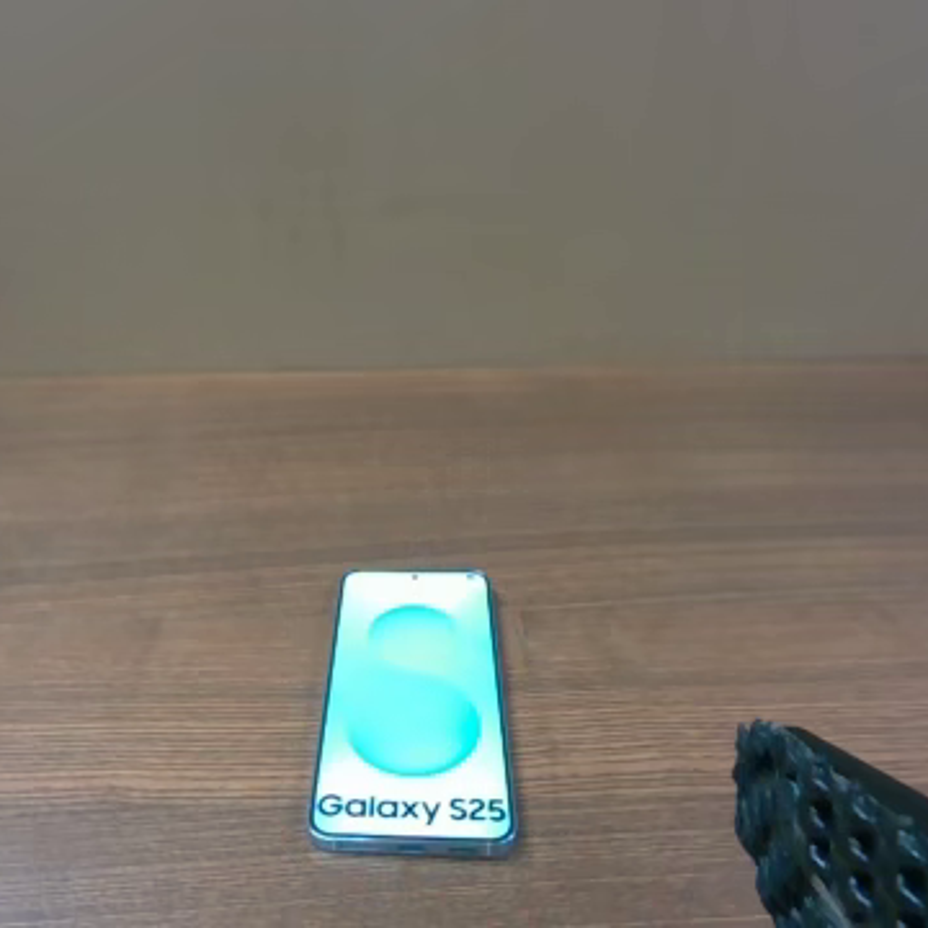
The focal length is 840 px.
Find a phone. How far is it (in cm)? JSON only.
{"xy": [411, 782], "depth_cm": 29.1}
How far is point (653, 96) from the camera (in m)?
0.538
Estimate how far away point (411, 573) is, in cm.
39.6
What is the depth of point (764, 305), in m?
0.612
